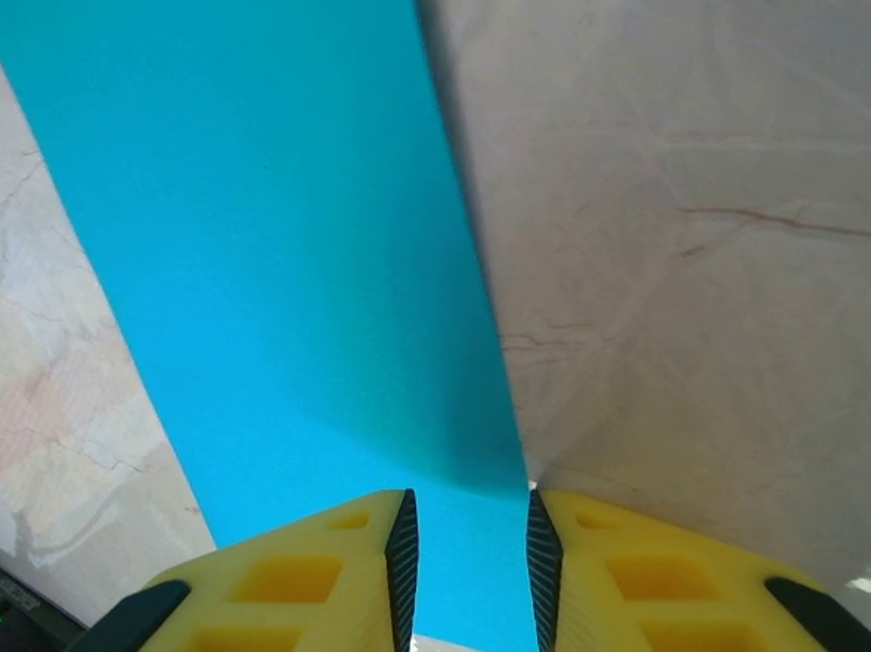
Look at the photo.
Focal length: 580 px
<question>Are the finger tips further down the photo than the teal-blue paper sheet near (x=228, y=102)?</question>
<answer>yes</answer>
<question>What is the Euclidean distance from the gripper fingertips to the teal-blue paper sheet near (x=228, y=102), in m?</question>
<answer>0.075m</answer>
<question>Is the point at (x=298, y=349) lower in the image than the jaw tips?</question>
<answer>no</answer>
